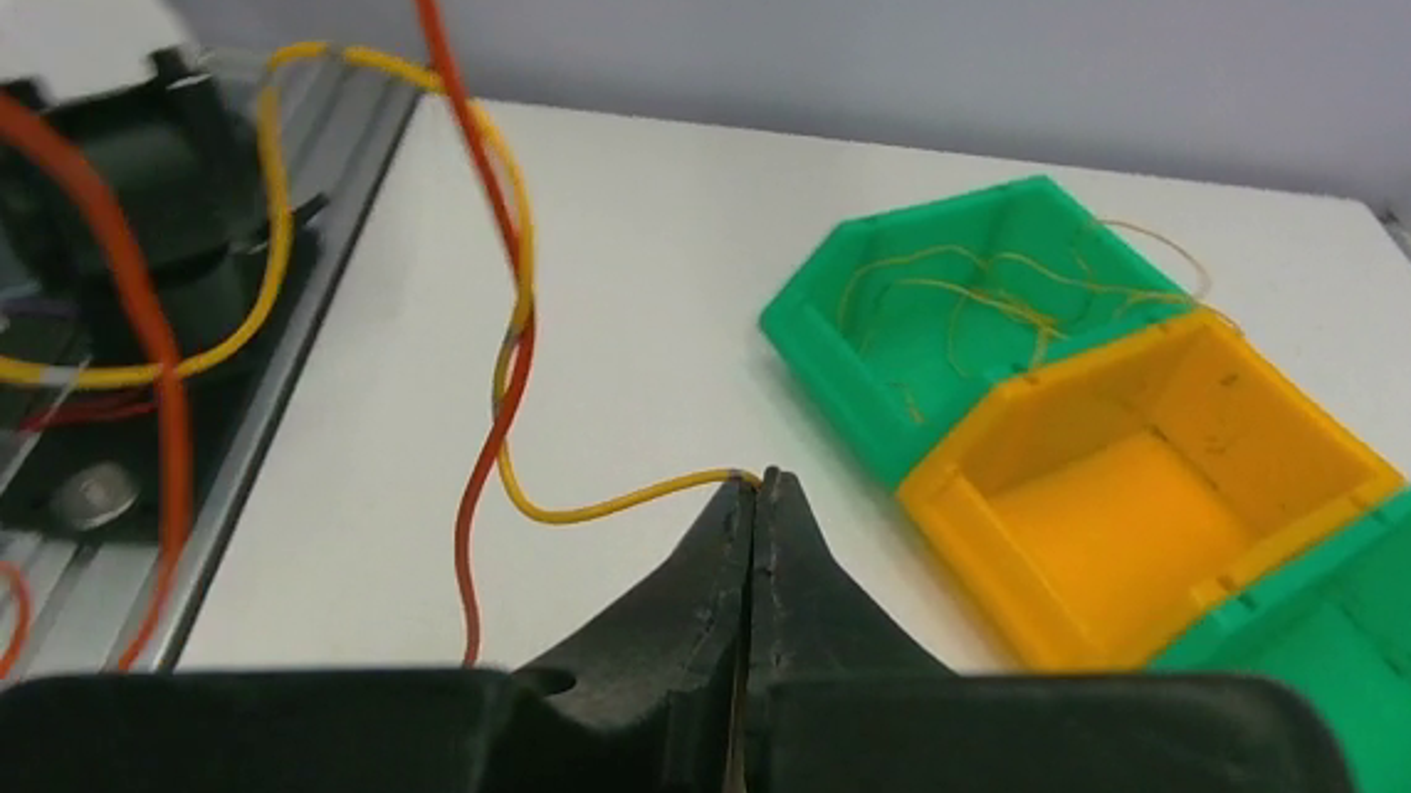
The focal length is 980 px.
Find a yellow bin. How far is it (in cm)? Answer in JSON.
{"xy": [1140, 475], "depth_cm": 49.6}
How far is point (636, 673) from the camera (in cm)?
7.6
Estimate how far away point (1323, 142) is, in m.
0.73
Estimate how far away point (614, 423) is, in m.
0.46
